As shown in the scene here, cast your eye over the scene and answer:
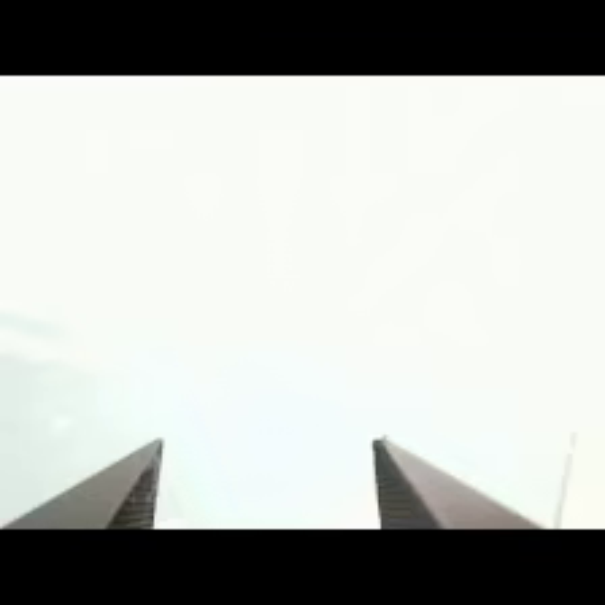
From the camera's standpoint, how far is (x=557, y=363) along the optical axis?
1.610ft

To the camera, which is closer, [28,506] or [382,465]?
[382,465]

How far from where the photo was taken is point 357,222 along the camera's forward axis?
42.1 cm

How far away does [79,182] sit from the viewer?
354mm

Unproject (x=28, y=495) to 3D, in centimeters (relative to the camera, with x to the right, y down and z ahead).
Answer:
(-13.7, 9.4, 36.4)

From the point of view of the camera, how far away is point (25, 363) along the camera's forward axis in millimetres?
356

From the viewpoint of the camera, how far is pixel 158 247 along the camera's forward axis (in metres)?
0.375

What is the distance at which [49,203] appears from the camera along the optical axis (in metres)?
0.350

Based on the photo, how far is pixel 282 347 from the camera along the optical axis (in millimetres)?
411

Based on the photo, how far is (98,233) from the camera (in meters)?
0.362

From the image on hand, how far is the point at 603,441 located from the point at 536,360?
104mm

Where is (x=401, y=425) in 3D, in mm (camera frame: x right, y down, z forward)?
(101, 65, 450)

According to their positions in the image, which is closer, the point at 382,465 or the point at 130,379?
the point at 382,465

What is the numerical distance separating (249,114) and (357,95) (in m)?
0.079

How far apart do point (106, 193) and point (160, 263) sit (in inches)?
2.01

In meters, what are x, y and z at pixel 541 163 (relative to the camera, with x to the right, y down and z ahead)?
(0.211, -0.131, 0.470)

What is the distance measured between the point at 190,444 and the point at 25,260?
0.149 meters

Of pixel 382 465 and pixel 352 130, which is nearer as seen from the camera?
pixel 382 465

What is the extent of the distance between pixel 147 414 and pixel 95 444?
0.035m

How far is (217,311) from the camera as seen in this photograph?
0.393 m

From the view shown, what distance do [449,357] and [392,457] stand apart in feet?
0.985
